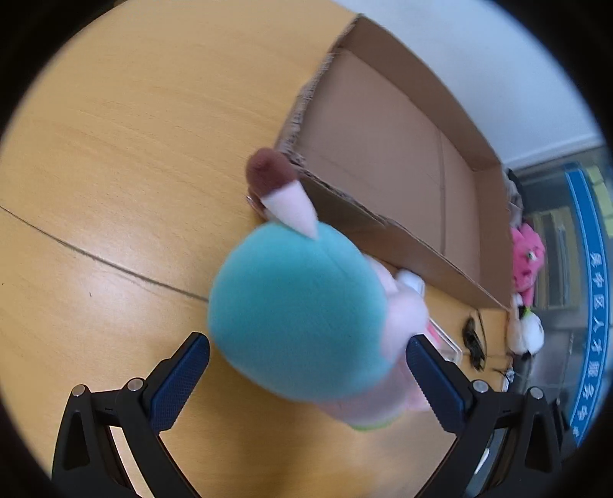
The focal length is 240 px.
Q: Less than 30 inches from the camera: is that where the spot at (485, 272) is?
Options: No | Yes
A: Yes
Q: Less than 8 inches from the camera: is that where the spot at (499, 360) is?
Options: No | Yes
A: No
Q: Less than 20 inches from the camera: is that where the spot at (293, 444) is?
Options: No | Yes
A: Yes
